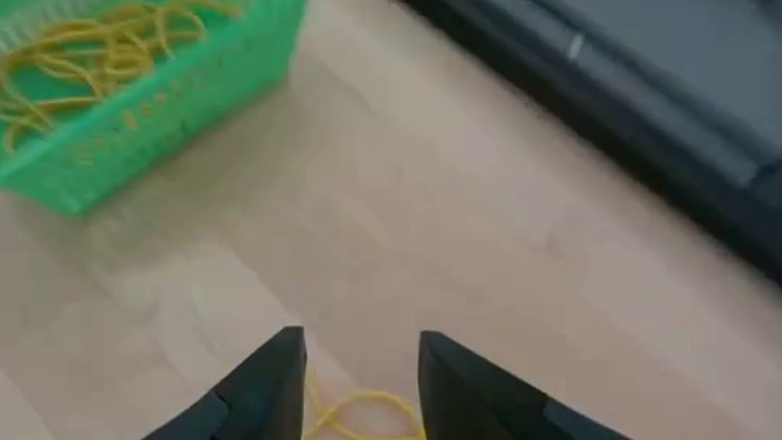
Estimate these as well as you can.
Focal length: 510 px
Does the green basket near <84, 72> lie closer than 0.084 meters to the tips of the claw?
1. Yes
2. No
2
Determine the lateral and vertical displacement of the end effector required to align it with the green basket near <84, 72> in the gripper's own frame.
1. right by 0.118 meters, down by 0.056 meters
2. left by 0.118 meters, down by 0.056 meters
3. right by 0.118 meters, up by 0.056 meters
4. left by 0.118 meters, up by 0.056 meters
4
